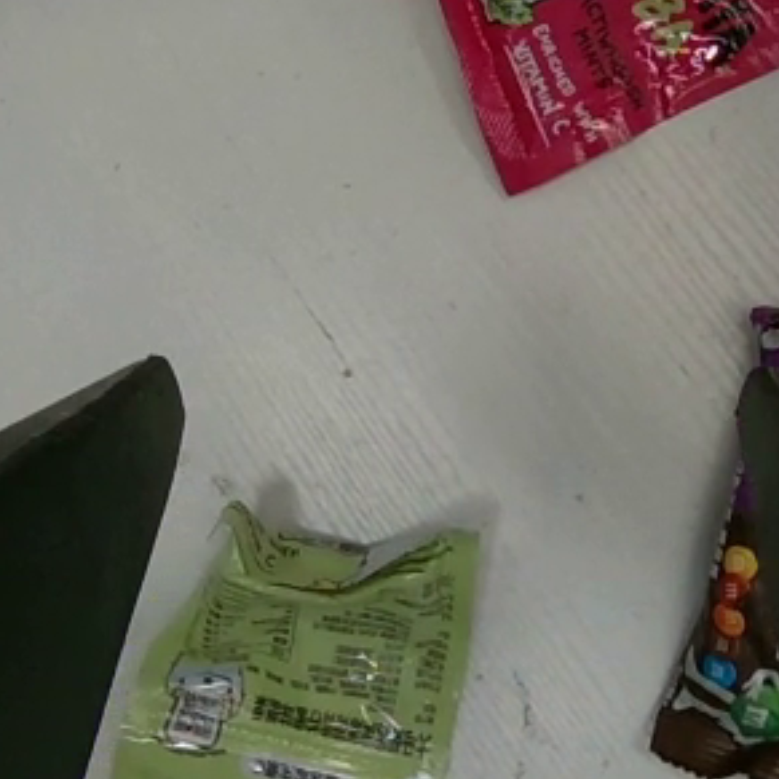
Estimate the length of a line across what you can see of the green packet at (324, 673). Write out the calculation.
True size ≈ 8.4 cm
Endpoints: (158, 637), (455, 703)
Size in the image = √((455 − 158)² + (703 − 637)²) = 304 px
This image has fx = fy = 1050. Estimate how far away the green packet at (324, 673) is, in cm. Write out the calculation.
Distance = focal length × true size ÷ size in the image = 1050 × 8.4 ÷ 304 = 29.0 cm
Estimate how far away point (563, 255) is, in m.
0.289
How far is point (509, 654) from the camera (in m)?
0.286
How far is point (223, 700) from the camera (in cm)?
28.7
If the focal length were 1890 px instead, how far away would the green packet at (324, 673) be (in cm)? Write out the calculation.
Distance = focal length × true size ÷ size in the image = 1890 × 8.4 ÷ 304 = 52.2 cm
